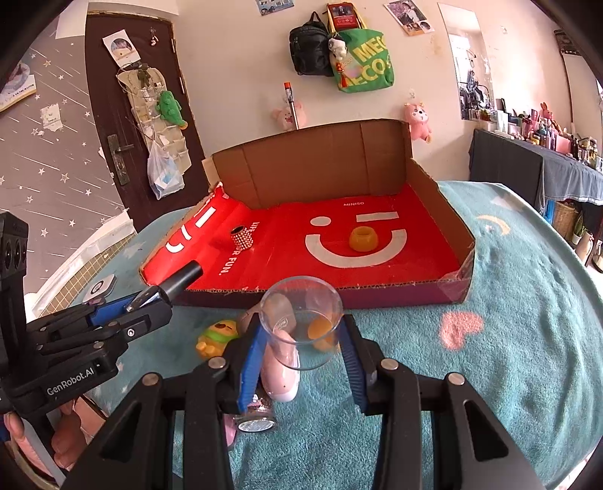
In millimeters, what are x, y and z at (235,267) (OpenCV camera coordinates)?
(-89, 8, 300)

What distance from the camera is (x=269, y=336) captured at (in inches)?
4.16

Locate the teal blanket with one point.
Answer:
(509, 339)

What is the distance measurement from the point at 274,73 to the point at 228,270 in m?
1.346

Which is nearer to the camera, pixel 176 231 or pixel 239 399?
pixel 239 399

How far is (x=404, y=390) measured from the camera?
0.197 ft

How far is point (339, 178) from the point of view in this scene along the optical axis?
15.11 inches

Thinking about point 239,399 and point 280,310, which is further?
point 280,310

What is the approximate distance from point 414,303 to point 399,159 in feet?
0.869

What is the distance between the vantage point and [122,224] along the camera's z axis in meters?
0.745

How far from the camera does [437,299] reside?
0.179 metres

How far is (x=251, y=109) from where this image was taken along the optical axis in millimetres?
1192

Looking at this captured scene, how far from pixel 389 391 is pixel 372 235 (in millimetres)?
223

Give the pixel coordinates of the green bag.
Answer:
(368, 62)

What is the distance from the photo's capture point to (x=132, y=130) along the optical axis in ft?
2.549

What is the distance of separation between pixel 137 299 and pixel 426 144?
1.557 metres

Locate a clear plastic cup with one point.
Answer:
(302, 324)

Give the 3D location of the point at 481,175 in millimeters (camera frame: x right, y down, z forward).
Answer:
(1132, -550, 1061)

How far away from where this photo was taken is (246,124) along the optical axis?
1.264 metres

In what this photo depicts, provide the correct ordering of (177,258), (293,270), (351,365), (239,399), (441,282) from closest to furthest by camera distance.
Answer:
1. (239,399)
2. (351,365)
3. (441,282)
4. (293,270)
5. (177,258)

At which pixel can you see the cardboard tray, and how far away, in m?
[426,181], 0.246 m
